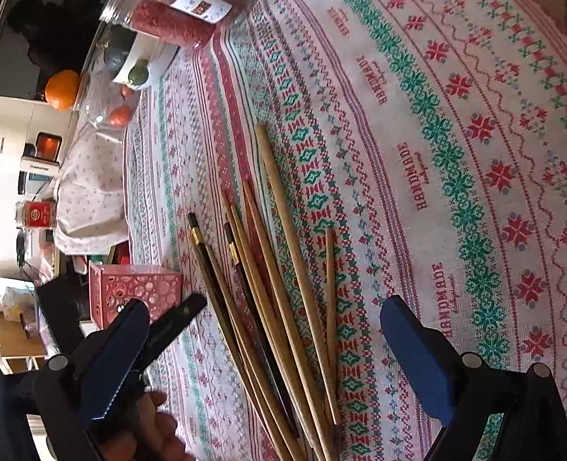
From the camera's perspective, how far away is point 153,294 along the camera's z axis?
309 millimetres

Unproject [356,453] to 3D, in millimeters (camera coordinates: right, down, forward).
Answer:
(57, 164, 162)

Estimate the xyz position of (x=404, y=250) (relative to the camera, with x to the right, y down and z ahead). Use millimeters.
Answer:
(71, 12, 158)

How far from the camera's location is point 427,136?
14.8 centimetres

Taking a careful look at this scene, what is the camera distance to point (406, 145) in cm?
15.7

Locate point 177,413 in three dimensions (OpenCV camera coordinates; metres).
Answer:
(-0.146, 0.264, 0.334)

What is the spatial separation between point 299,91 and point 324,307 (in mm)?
169

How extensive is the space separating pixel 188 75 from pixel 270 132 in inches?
8.27

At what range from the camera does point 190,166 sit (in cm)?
32.8

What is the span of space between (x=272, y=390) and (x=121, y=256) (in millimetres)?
1087

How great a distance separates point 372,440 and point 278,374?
9.6 cm

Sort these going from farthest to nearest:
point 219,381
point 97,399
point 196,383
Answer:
1. point 196,383
2. point 219,381
3. point 97,399

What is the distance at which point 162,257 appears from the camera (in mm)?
375

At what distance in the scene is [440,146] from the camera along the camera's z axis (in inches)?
5.63

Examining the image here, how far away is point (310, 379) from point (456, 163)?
17.1cm

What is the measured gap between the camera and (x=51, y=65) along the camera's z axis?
393 mm

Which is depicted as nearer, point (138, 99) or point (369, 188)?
point (369, 188)

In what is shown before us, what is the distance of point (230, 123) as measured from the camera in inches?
10.95

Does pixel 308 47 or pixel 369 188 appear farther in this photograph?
pixel 308 47

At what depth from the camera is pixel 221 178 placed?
11.17 inches

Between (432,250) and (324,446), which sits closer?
(432,250)

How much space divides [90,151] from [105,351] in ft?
2.372

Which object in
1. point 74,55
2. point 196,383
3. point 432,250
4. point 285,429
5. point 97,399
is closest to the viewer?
point 97,399
